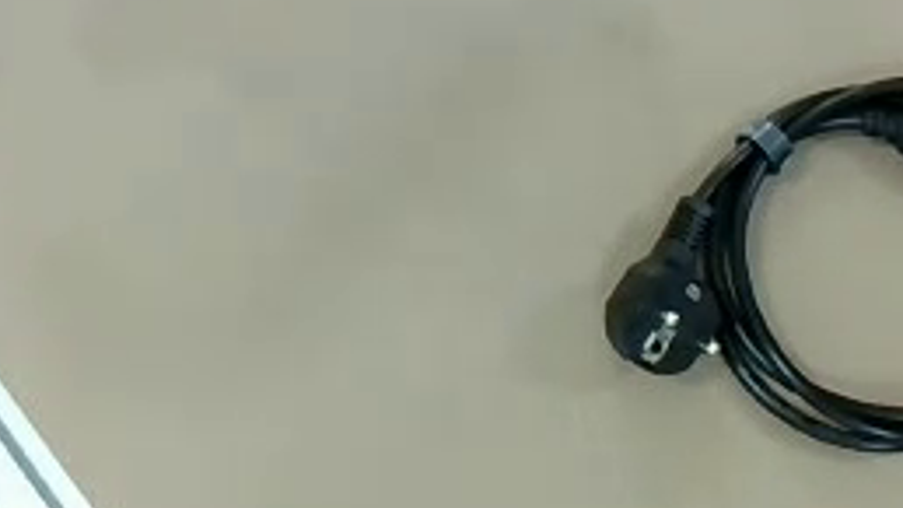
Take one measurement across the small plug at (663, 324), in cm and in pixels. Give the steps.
Actual span ≈ 5.0 cm
Edge pixels: (663, 236), (663, 373)
Apparent span = 373 - 236 = 137 px
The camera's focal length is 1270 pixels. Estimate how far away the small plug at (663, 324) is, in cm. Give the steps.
Distance from the camera = focal length × actual span / apparent span = 1270 × 5.0 / 137 = 46.4 cm
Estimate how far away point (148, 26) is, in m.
0.508
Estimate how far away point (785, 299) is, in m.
0.471
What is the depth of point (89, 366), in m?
0.471
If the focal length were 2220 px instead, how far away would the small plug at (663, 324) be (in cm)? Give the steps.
Distance from the camera = focal length × actual span / apparent span = 2220 × 5.0 / 137 = 81.0 cm
